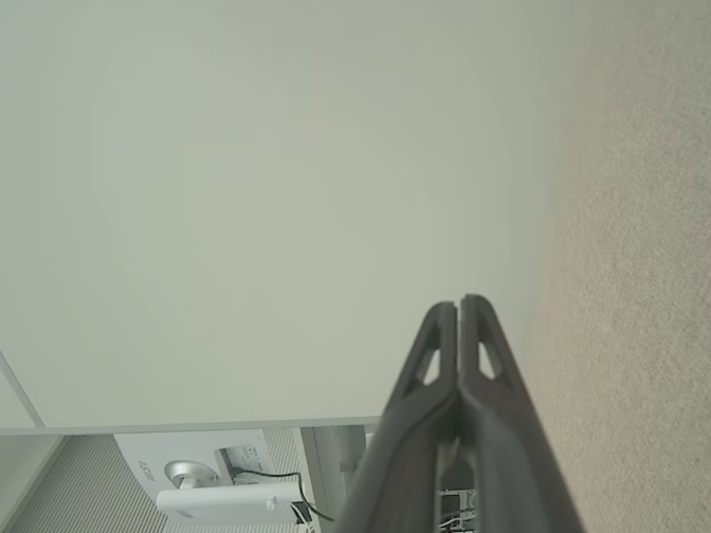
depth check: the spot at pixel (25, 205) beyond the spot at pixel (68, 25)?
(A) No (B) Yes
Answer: B
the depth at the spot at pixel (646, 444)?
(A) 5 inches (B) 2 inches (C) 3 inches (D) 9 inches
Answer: D
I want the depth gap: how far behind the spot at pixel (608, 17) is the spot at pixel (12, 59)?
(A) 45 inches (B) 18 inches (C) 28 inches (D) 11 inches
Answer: D
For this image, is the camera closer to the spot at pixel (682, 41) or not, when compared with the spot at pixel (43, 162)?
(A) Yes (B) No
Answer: A
